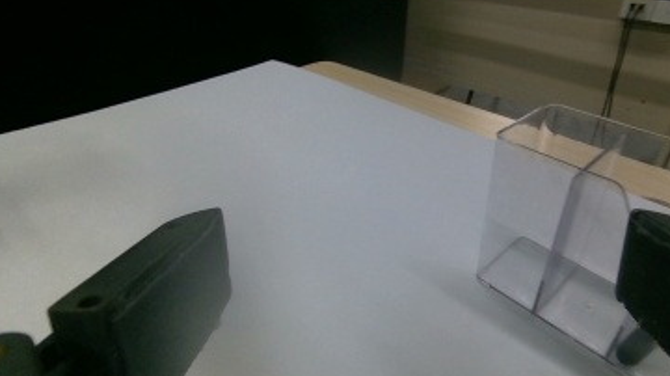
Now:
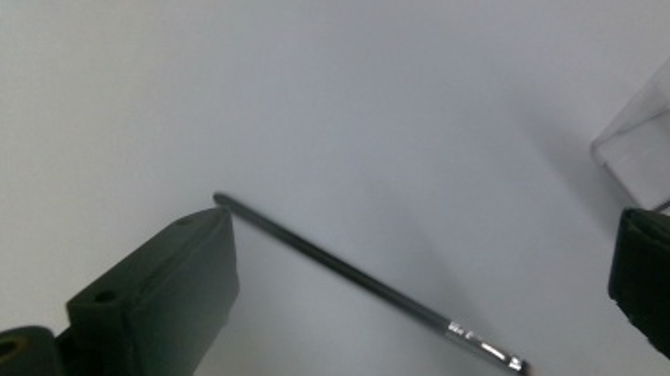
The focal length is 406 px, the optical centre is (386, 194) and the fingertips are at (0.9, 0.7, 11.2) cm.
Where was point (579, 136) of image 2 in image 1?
[464, 271]
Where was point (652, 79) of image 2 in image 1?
[487, 216]
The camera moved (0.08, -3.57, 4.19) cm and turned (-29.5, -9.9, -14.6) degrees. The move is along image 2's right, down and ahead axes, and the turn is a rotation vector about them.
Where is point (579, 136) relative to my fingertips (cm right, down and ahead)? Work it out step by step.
In image 1: (464, 271)
Lens distortion: small
With the camera's turn undone = (464, 271) rotated by (29.5, 9.9, 14.6) degrees = (548, 86)
Shift in y = 86 − 136 = -50 px
Pixels from centre = 86 − 194 = -108 px
Depth = (focal length × move down − pixels from centre × move ahead) ÷ shift = (406 × (-3.57) − (-108) × 4.19) ÷ (-50) = (-1449.42 − (-452.52)) ÷ (-50) = -996.9 ÷ (-50) = 19.9 cm
Right of the camera = (x − centre x) × depth ÷ focal length = (579 − 386) × 19.9 ÷ 406 = 9.5 cm
Down from the camera = (y − centre y) × depth ÷ focal length = (136 − 194) × 19.9 ÷ 406 = -2.8 cm
From the fingertips = (right, down, depth) − fingertips = (9.5, -2.8, 19.9) − (0.9, 0.7, 11.2) = (8.6, -3.5, 8.7) cm
Would the fingertips close on that exact spot? no
